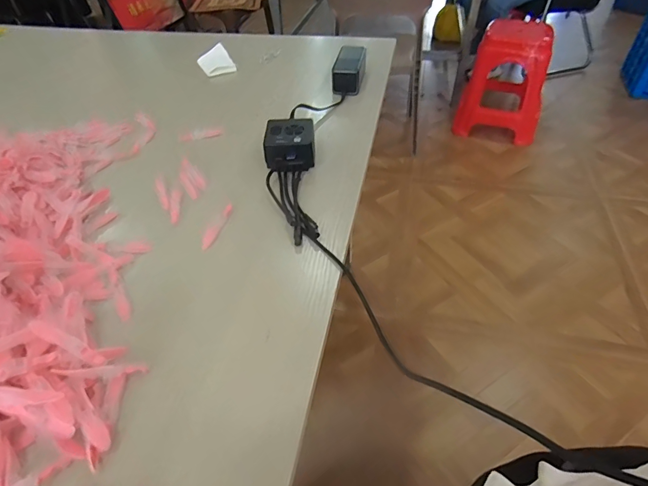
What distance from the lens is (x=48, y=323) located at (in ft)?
1.22

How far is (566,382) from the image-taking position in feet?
3.52

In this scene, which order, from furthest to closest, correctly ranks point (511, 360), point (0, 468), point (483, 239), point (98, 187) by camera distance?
point (483, 239), point (511, 360), point (98, 187), point (0, 468)

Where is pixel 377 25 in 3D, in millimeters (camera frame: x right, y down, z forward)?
(229, -927, 1664)

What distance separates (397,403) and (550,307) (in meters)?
0.62

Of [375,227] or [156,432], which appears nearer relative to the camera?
[156,432]

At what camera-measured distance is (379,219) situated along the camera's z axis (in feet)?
5.33

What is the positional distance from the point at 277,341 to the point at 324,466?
677mm

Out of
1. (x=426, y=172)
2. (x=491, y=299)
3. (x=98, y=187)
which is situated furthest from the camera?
(x=426, y=172)

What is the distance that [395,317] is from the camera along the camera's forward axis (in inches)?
50.84

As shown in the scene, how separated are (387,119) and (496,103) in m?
0.70

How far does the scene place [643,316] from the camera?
1.21 metres

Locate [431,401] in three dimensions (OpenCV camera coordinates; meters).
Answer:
(0.292, 0.431, 1.061)

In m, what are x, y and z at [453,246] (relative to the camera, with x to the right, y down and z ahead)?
(0.479, 0.014, 1.446)

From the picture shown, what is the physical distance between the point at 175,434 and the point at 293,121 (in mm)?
472

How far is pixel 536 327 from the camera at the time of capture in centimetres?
121.7

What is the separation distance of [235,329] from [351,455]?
0.70 meters

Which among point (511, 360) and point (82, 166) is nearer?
point (82, 166)

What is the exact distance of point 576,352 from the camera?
1.15 m

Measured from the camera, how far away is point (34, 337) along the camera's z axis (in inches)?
14.30

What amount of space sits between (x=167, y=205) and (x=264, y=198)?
0.444 ft

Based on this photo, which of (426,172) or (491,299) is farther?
(426,172)

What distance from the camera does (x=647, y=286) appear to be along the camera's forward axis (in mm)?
1308
